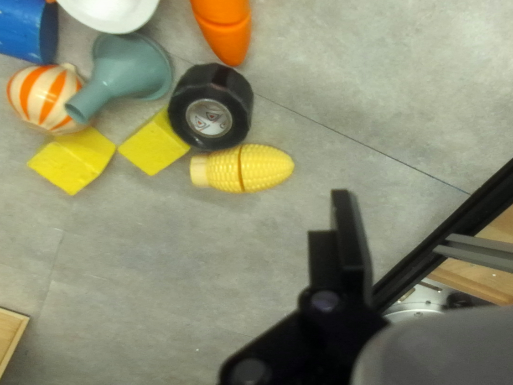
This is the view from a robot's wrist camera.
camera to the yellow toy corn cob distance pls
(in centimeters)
36.7 centimeters
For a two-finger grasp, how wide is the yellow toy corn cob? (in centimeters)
3.7 centimeters
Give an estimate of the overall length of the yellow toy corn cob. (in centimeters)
8.0 centimeters
